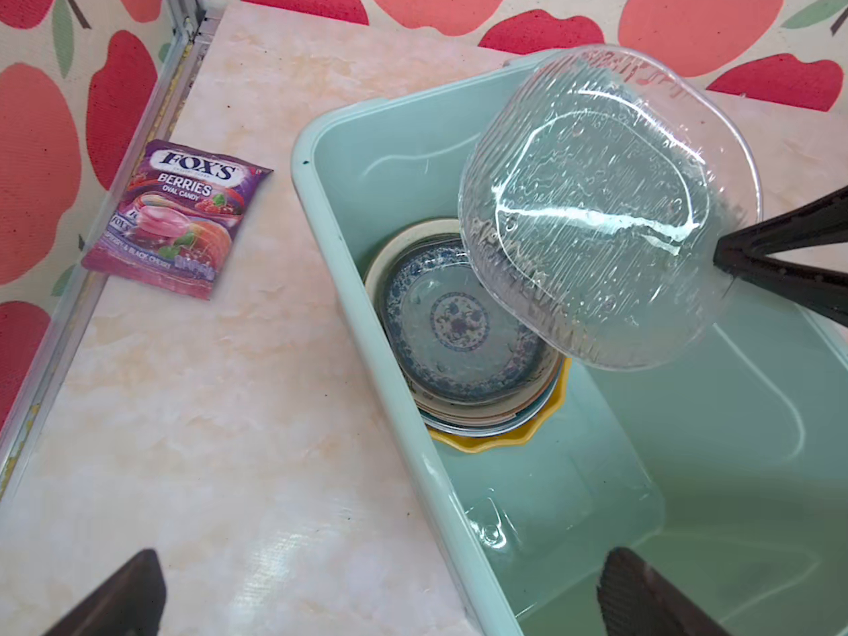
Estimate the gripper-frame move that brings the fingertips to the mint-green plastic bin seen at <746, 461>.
right: 26.1 centimetres, down: 14.5 centimetres, forward: 17.8 centimetres
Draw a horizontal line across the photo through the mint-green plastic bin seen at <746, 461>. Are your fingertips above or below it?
below
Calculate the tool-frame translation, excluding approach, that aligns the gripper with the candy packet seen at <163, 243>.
left: 20.3 centimetres, down: 4.8 centimetres
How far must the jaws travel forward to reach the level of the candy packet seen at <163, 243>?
roughly 34.9 centimetres
